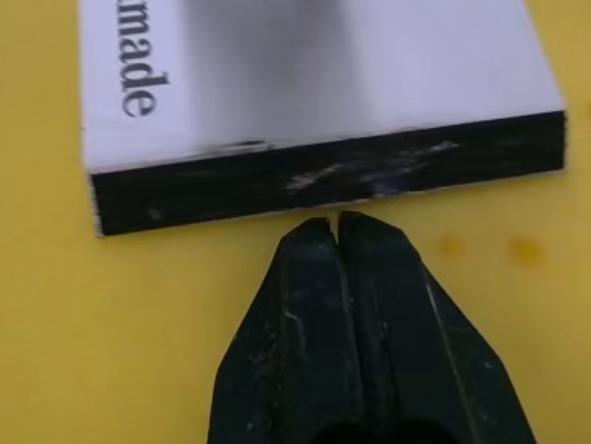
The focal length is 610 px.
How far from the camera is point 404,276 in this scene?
0.078 meters

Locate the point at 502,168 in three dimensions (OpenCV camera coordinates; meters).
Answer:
(0.038, -0.010, 0.110)

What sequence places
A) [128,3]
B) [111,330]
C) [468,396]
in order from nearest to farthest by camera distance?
[468,396], [111,330], [128,3]

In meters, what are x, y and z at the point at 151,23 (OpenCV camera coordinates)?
(-0.027, -0.037, 0.111)

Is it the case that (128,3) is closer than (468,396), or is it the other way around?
(468,396)

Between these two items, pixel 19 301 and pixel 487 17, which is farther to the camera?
pixel 487 17

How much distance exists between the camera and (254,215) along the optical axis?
105 mm

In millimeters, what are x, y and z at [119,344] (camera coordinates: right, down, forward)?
(-27, 18, 91)

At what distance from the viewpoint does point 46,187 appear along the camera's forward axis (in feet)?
0.338

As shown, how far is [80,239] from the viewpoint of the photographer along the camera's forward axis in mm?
99

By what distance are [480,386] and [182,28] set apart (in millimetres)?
81

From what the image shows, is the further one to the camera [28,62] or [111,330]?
[28,62]

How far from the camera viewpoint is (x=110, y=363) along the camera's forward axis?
0.295 ft

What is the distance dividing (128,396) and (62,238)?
2.9 cm

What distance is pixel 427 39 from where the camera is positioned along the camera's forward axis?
113mm

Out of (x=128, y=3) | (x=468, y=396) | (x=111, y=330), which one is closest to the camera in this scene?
(x=468, y=396)

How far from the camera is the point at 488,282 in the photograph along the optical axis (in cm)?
10.2

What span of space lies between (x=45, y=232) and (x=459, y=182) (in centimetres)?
7.3

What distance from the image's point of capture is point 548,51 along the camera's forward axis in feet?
0.402

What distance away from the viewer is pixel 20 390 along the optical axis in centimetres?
8.8
